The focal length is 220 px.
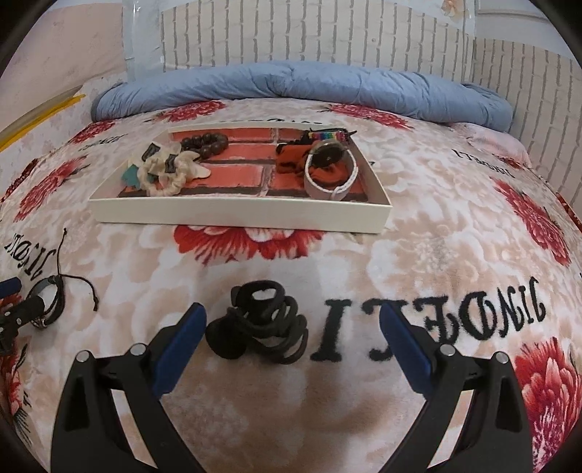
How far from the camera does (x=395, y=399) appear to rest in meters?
0.099

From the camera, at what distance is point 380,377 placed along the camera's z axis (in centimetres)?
11.2

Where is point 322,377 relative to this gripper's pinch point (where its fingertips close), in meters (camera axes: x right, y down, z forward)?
(0.017, 0.045, -0.016)

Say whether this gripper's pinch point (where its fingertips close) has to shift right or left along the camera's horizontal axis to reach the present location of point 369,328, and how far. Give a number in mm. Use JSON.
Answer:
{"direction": "right", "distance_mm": 52}

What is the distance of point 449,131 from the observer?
61.6cm

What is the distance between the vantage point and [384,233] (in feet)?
0.695

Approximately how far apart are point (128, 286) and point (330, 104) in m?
0.767

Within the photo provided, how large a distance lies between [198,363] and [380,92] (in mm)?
874

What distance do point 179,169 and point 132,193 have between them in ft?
0.271

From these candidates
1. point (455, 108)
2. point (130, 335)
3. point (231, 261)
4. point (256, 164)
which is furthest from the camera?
point (455, 108)

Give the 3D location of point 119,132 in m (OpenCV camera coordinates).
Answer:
(-0.563, -0.346, 0.508)

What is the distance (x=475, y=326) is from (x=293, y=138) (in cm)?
37.7

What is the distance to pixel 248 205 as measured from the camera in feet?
0.609

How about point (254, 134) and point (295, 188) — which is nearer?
point (295, 188)

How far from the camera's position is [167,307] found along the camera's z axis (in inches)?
5.57

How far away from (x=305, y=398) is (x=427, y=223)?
0.217m

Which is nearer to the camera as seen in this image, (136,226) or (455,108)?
(136,226)

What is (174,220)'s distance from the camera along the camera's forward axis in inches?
7.80

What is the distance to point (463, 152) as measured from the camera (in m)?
0.450

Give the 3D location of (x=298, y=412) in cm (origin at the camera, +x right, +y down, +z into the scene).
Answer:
(0.3, 9.5, 9.6)

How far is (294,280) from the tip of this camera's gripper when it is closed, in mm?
39

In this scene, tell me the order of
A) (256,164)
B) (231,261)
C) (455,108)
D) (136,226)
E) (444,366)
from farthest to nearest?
(455,108) > (256,164) > (136,226) > (231,261) > (444,366)

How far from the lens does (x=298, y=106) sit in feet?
1.975

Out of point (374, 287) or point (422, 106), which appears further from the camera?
point (422, 106)

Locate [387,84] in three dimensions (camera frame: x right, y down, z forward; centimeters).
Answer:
(35.5, -56.8, 62.9)

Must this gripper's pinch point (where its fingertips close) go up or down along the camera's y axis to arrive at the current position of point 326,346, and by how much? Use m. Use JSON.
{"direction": "down", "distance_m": 0.032}

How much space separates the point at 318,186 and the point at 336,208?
60 millimetres
